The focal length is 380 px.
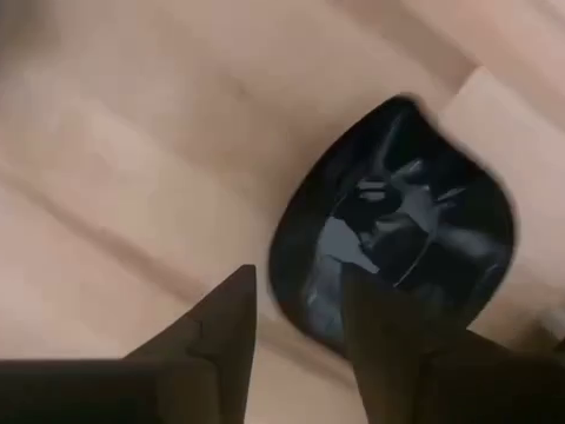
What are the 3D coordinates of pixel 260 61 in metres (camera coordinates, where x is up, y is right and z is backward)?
(0.056, -0.008, -0.143)

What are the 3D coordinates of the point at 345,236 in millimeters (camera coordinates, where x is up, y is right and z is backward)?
(-9, 23, -139)

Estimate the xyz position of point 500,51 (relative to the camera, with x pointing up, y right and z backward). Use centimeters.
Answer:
(5.9, 8.0, -14.3)

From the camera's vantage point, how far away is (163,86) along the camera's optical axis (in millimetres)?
144

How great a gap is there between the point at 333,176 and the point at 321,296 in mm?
47

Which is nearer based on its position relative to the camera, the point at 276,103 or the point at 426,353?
the point at 426,353

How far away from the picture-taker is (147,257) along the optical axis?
0.164 metres

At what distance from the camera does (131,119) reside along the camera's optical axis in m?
0.148

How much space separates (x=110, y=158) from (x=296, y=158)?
75 millimetres

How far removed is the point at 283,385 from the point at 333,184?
10.6cm

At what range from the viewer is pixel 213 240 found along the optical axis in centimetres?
16.2

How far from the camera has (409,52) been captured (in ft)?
0.468

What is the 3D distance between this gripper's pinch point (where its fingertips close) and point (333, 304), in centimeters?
4.5

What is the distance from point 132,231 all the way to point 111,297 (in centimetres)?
3.4

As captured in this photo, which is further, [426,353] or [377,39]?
[377,39]

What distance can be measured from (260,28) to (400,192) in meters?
0.078

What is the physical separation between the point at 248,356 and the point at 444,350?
0.141 ft

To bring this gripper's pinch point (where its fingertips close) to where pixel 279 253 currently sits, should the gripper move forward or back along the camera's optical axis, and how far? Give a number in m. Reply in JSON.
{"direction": "forward", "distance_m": 0.036}

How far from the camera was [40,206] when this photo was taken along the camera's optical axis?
15.7 centimetres

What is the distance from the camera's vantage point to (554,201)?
15.9 centimetres

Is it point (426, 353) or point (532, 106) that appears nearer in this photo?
point (426, 353)

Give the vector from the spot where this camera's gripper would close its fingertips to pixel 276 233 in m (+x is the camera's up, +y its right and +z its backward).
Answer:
(0.011, -0.008, -0.035)

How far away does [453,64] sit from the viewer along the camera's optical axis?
0.472 ft

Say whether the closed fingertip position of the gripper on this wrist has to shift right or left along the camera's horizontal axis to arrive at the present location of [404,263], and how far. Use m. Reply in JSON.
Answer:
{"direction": "right", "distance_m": 0.039}

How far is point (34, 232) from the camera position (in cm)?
16.0
